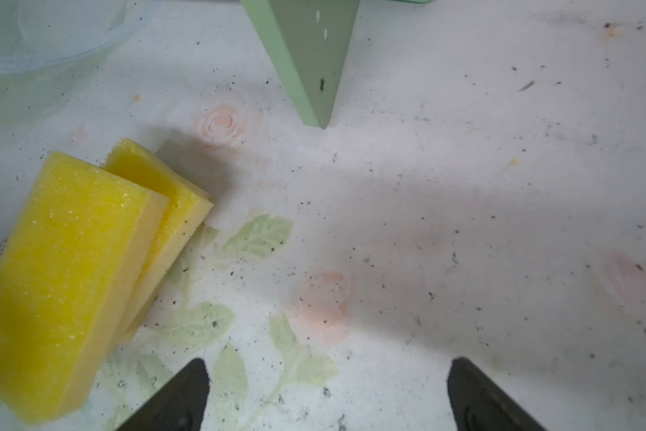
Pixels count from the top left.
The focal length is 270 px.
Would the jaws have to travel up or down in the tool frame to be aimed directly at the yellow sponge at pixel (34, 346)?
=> Down.
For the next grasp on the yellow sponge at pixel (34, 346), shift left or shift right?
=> Left.
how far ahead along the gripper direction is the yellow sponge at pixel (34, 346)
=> 3.4 cm.
